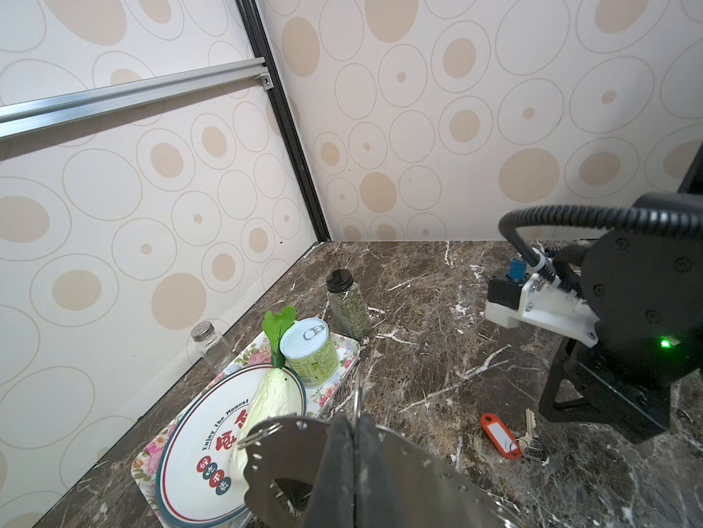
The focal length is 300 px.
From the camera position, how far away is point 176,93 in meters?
0.528

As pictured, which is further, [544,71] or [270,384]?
[544,71]

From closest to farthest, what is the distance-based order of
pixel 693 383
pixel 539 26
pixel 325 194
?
1. pixel 693 383
2. pixel 539 26
3. pixel 325 194

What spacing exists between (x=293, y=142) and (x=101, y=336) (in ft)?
1.867

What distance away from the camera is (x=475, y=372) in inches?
15.13

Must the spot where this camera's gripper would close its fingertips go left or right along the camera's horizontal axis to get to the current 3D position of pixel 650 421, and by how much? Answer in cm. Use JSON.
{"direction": "right", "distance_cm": 20.3}

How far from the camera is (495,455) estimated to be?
11.91 inches

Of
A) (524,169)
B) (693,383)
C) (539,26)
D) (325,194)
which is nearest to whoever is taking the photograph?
(693,383)

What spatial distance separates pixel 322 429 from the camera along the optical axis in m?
0.099

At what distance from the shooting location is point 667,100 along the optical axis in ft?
1.475

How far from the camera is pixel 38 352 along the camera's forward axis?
41.6 centimetres

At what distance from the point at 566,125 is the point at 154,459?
815mm

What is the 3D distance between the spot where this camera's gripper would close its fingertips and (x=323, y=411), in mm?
336

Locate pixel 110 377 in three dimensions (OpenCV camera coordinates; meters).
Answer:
(-0.398, 0.176, 0.485)

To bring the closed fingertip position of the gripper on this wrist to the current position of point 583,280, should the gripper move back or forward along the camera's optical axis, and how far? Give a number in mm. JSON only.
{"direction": "forward", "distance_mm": 89}

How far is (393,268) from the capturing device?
2.074ft

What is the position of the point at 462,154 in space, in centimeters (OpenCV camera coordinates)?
(23.4, -21.6, 62.3)

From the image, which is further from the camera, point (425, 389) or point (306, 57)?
point (306, 57)

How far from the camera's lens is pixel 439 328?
1.512ft

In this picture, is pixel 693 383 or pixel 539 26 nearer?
pixel 693 383

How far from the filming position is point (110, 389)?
485mm

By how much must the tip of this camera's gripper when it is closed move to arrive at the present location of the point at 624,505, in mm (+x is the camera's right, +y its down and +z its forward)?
(230, 140, 152)

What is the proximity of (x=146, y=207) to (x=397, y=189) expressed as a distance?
0.529 metres

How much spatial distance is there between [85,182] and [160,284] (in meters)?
0.188

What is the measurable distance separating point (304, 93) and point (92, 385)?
2.259 feet

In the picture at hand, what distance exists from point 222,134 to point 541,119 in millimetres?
633

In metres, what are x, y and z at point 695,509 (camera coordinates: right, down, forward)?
(0.275, 0.183, 0.235)
